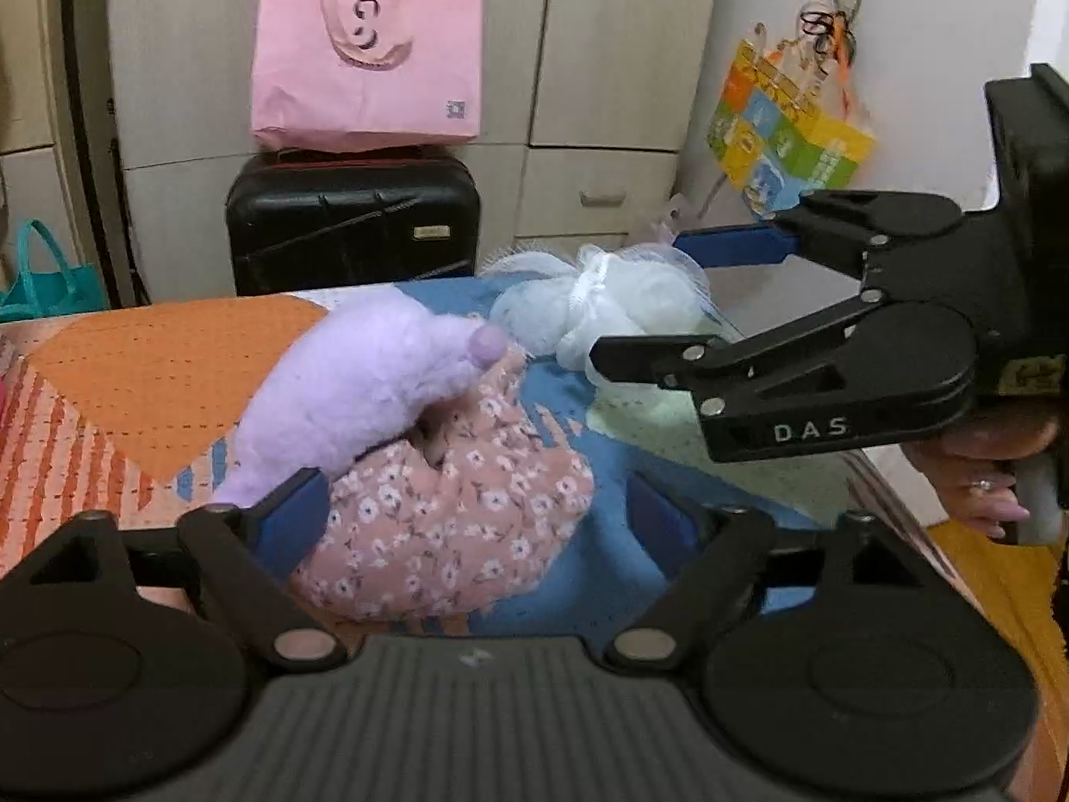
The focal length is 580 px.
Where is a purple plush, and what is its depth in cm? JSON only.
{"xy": [355, 391], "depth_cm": 15.3}
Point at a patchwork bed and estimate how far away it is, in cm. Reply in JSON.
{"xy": [153, 367], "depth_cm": 22.8}
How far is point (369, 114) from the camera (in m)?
0.719
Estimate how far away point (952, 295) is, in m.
0.132
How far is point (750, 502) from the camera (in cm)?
19.9
